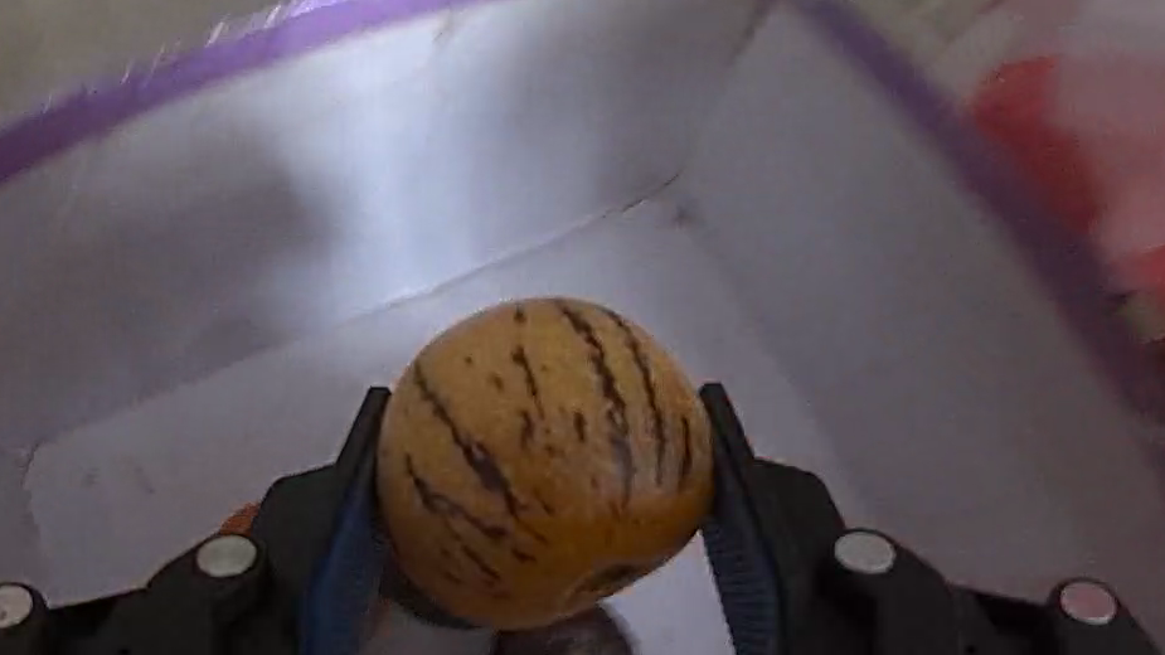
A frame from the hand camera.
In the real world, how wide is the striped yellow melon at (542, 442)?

about 1.7 inches

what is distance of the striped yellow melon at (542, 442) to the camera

about 3.3 inches

